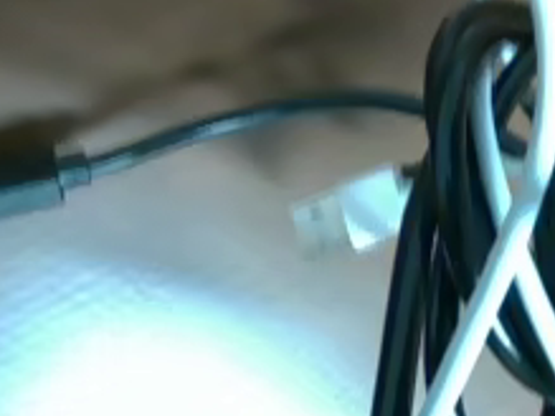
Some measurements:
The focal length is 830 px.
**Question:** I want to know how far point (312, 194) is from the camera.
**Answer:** 205mm

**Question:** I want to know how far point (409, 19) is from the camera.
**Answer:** 205mm

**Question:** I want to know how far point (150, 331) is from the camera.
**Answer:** 198mm

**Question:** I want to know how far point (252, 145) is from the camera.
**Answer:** 198mm

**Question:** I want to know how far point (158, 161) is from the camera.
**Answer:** 192mm

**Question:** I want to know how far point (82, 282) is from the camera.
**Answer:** 191mm

